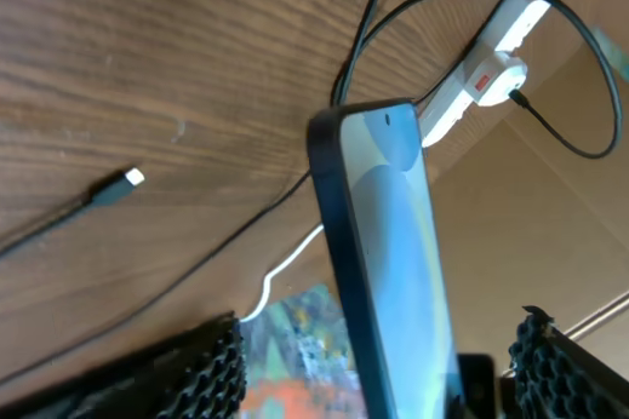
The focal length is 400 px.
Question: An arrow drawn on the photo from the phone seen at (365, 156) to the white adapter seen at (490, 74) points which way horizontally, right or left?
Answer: right

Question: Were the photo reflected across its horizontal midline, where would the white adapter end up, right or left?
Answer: right

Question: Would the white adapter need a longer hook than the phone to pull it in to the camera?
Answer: yes

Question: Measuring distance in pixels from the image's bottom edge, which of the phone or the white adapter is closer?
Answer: the phone

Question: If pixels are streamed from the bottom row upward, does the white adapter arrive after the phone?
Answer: yes

